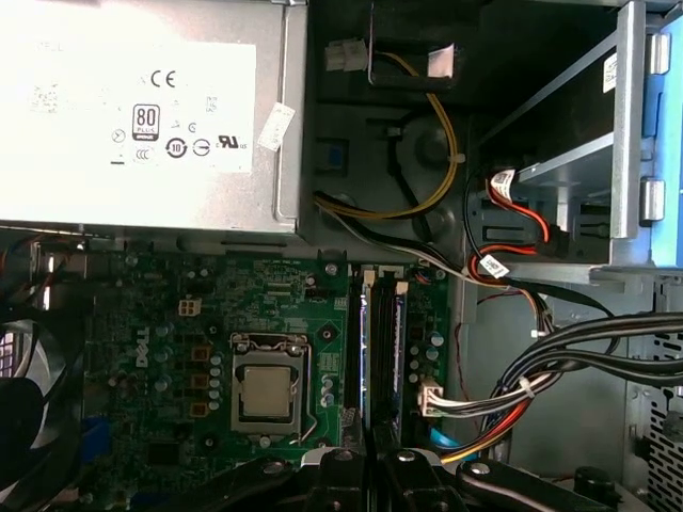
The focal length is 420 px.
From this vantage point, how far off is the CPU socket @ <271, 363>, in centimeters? 27.7
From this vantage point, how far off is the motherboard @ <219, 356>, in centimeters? 27.4
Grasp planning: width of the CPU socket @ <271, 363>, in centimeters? 5.1
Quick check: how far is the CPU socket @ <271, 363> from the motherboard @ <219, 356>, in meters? 0.034
